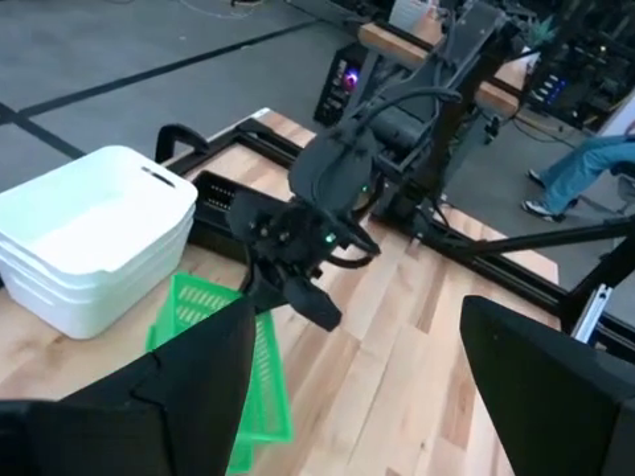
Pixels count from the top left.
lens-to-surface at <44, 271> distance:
408 mm
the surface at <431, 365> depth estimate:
624 mm
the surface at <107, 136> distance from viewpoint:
2165 mm
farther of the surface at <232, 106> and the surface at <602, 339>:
the surface at <232, 106>
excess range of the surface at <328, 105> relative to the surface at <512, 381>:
2885 mm
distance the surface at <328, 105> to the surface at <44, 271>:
2751 mm
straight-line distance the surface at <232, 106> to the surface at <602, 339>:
2505 mm
